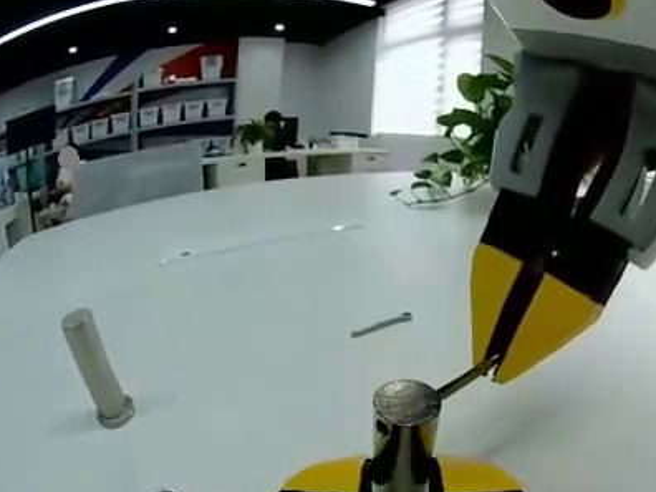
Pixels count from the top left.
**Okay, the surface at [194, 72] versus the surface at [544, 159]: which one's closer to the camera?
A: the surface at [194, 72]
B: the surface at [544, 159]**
B

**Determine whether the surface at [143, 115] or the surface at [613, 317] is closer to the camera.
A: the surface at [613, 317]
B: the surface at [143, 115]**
A

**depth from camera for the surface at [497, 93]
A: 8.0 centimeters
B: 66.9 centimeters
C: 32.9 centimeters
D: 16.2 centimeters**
B

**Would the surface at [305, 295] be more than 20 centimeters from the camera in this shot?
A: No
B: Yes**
B

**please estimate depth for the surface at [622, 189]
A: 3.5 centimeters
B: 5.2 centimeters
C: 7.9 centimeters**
C

